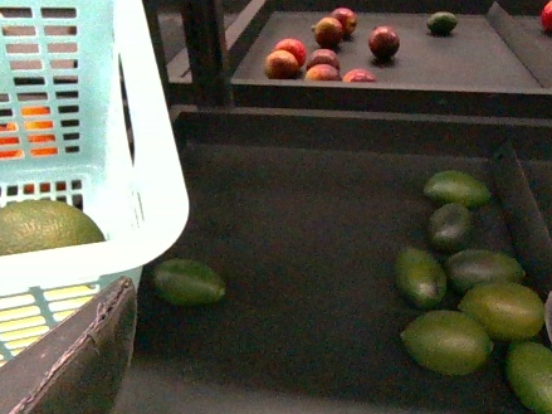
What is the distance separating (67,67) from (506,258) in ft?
1.743

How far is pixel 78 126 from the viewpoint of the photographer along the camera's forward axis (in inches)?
18.12

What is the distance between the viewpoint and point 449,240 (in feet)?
2.175

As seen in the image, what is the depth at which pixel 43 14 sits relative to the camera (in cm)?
39.5

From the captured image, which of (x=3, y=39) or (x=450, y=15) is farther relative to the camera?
(x=450, y=15)

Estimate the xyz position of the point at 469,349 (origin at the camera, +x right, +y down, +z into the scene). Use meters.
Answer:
(0.201, 0.147, 0.514)

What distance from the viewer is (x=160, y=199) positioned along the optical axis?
0.243 metres

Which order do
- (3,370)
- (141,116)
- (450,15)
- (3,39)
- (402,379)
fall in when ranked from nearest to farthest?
(3,370) < (141,116) < (3,39) < (402,379) < (450,15)

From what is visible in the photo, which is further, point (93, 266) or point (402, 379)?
point (402, 379)

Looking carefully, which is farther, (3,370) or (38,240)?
(38,240)

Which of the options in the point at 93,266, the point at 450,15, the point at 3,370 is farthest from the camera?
the point at 450,15

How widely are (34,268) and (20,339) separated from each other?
101 mm

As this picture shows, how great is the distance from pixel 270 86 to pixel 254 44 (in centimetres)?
42.9

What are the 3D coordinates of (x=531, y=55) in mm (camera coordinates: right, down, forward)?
(611, -361, 1151)

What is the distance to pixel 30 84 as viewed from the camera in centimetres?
42.8

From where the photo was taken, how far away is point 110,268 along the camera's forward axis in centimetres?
21.6

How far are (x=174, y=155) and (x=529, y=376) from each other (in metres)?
0.428

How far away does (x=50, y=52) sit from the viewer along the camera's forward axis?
413 mm

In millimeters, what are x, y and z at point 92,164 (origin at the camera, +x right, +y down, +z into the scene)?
(-175, -41, 485)

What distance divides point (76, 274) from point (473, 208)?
0.656 m

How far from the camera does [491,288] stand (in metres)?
0.564

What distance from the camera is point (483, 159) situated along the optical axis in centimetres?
86.6

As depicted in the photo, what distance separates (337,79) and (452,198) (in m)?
0.426
